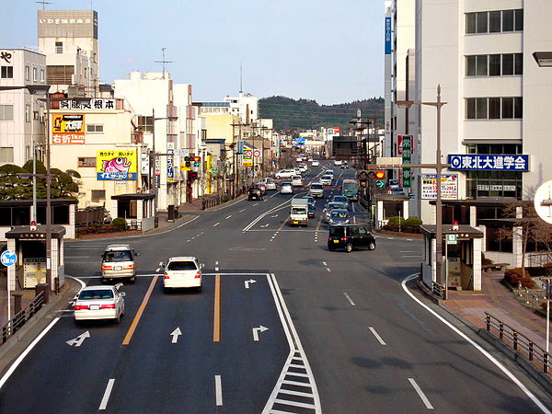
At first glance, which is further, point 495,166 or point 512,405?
point 495,166

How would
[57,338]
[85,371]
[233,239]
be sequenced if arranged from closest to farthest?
[85,371] → [57,338] → [233,239]

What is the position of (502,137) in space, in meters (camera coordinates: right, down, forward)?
(18.03, -5.52, 67.31)

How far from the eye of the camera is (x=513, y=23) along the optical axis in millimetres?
66812

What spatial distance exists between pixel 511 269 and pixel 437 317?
53.6 feet

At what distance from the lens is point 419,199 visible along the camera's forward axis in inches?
2911

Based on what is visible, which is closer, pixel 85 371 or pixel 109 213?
pixel 85 371

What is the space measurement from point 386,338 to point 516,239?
24613 millimetres

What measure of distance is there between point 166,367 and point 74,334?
6.75 metres

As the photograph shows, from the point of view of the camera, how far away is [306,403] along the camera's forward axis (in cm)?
2067

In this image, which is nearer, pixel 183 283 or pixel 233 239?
pixel 183 283

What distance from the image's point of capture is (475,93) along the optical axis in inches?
2692

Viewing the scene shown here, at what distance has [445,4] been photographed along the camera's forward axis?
227 ft

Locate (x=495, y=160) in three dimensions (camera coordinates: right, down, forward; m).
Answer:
(17.34, -3.67, 66.94)

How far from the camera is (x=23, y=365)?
25.4 meters

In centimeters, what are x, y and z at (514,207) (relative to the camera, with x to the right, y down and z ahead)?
(1503, 3, 5331)

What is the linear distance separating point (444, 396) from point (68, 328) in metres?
15.6

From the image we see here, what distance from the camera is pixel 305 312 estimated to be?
34562mm

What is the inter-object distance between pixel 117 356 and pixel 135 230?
4612 centimetres

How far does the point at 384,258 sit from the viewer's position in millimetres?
54688

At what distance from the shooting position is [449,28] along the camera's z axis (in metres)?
69.4

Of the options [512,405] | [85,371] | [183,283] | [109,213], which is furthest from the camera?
[109,213]

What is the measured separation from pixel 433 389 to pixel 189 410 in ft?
21.3
